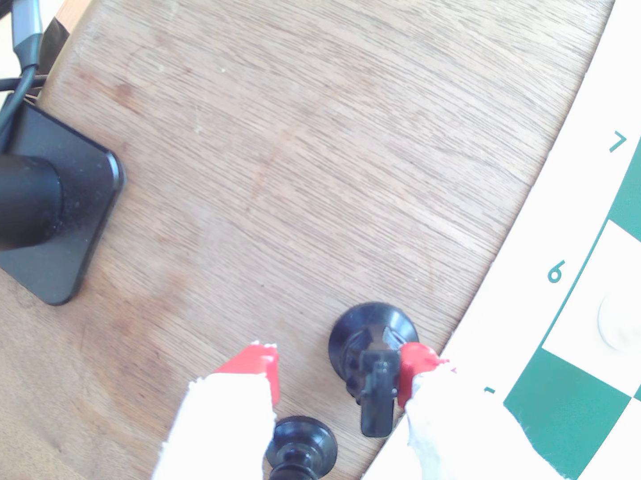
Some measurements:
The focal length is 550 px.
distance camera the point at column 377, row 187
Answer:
Around 127 mm
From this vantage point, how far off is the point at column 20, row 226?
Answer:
Around 114 mm
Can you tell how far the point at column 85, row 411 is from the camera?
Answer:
Around 140 mm
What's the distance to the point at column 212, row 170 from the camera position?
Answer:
Around 130 mm
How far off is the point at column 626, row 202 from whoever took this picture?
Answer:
Around 122 mm
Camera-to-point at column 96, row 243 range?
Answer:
Around 131 mm
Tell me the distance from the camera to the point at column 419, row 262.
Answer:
Around 128 mm
